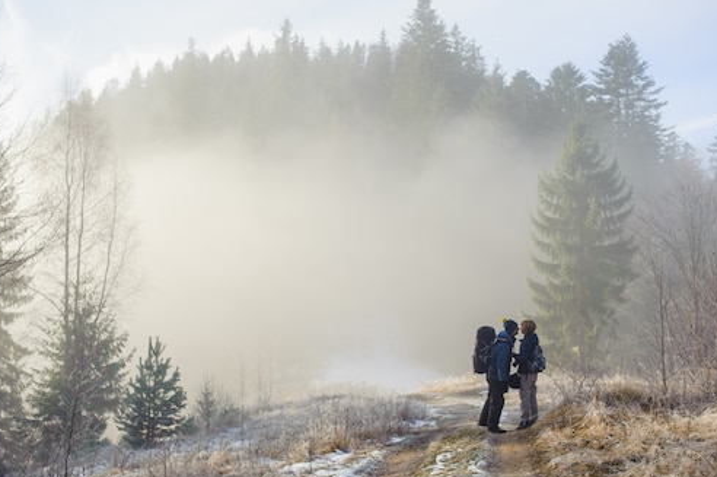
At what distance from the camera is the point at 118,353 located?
17.6m

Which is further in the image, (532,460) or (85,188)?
(85,188)

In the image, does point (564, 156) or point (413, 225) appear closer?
point (564, 156)

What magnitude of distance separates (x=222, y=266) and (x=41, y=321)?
1835 inches

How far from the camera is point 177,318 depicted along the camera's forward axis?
53.1 meters

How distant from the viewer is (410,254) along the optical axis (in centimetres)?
5918

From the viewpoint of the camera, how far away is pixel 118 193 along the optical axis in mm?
17349

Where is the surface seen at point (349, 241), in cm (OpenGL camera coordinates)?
(-119, -39, -6281)

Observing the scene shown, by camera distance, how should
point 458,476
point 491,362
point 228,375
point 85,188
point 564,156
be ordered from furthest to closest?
point 228,375
point 564,156
point 85,188
point 491,362
point 458,476

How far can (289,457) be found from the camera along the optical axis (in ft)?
29.5

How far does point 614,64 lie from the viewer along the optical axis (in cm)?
5432

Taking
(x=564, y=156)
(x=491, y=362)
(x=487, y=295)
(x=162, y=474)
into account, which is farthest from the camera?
(x=487, y=295)

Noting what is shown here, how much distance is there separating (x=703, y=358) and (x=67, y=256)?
16.7m

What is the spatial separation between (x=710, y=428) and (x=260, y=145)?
69.4 metres

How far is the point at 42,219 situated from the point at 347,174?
2421 inches

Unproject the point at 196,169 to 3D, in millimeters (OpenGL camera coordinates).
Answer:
(-23826, 10009, -74089)

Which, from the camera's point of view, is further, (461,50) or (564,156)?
(461,50)

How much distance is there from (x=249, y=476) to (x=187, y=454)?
329 cm

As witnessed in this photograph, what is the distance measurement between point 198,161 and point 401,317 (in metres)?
41.3

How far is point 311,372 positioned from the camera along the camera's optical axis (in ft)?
142

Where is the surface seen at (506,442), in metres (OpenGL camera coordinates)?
(2.59, -3.58, -8.66)

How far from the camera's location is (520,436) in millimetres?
8963

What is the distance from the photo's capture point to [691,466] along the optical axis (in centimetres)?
497
